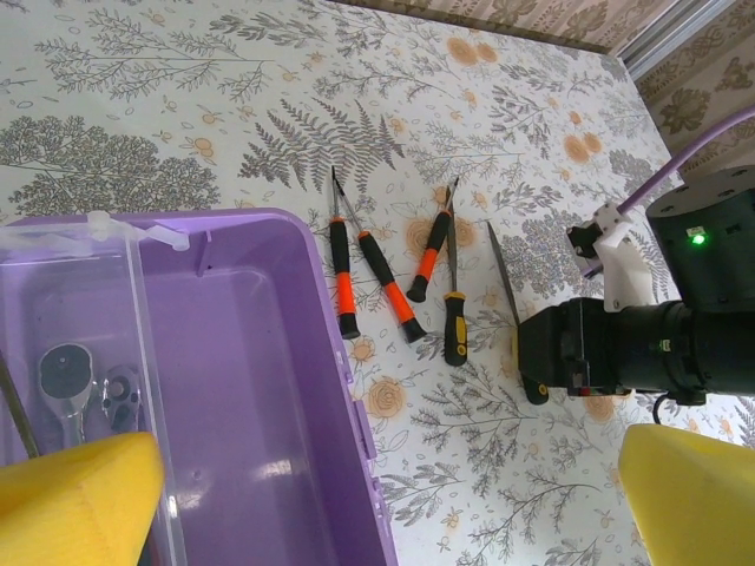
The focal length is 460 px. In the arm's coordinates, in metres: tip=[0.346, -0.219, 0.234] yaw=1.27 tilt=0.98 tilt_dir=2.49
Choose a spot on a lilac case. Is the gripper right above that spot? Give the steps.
Lilac case: pixel (261, 388)
Going straight down, the gripper lands at: (226, 483)
Gap right in the image ~ 0.014 m
Gap up in the image ~ 0.057 m
Image right, in the arm's axes = (cos(yaw), sin(yaw)) = (cos(1.27), sin(1.27)) = (0.296, 0.955)
Image up, in the arm's axes = (-sin(yaw), cos(yaw)) = (-0.955, 0.296)
Move = gap right * image right + gap up * image up = 0.014 * (0.296, 0.955) + 0.057 * (-0.955, 0.296) = (-0.050, 0.030) m
New position = tip + move = (0.346, -0.219) + (-0.050, 0.030) = (0.296, -0.189) m
Distance to move = sqrt((-0.050)**2 + 0.030**2) = 0.058 m
Lined up (within 0.02 m)? 0.058 >= 0.02, so no
